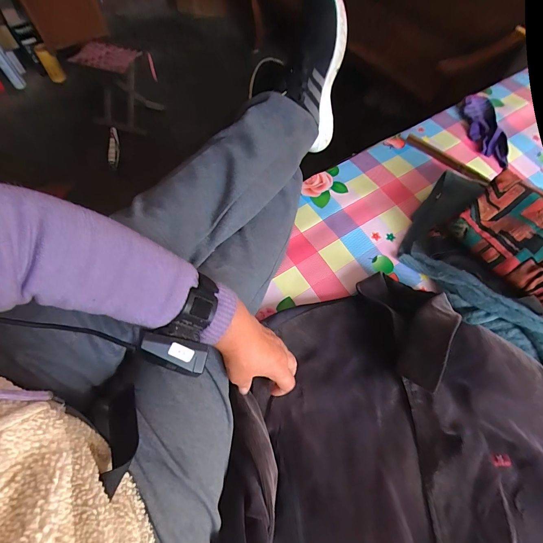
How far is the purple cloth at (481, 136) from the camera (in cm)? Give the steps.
Opposite edges: (471, 95), (503, 169)
Real size ≈ 18.4 cm
Size in the image = √((503 - 471)² + (169 - 95)²) = 81 px
Focal length ≈ 330 px
Depth = focal length · real size / size in the image = 330 · 18.4 / 81 = 75.0 cm
